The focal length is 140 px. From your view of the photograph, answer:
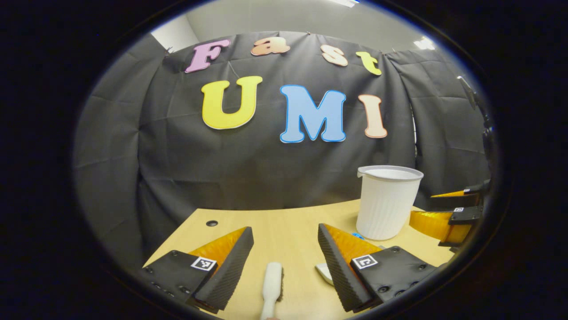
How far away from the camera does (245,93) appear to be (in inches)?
25.87

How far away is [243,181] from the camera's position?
0.697 meters

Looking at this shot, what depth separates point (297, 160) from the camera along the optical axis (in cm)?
72.2

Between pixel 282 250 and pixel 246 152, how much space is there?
0.522 meters

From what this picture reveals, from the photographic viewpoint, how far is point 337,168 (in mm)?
749

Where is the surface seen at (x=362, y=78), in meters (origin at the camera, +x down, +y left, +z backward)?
(-0.660, -0.550, -0.716)

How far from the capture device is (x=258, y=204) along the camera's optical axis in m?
0.726

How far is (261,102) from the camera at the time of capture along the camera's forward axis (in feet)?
2.206

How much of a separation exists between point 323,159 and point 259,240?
54.2cm

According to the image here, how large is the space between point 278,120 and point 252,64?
45.0 cm

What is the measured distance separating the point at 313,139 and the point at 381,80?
851 mm

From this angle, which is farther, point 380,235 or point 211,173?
point 211,173

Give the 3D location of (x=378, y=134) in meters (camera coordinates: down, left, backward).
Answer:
(-0.198, -0.602, -0.749)

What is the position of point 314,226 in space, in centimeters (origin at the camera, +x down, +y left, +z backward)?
(31.6, -13.4, -55.0)

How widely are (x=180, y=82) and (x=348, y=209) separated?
1.343 m

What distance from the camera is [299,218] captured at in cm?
63.4

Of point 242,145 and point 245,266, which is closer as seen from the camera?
point 245,266

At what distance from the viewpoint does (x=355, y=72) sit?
704 millimetres

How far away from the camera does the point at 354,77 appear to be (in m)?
0.708

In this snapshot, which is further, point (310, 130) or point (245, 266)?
point (310, 130)

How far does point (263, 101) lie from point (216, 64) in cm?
46.9
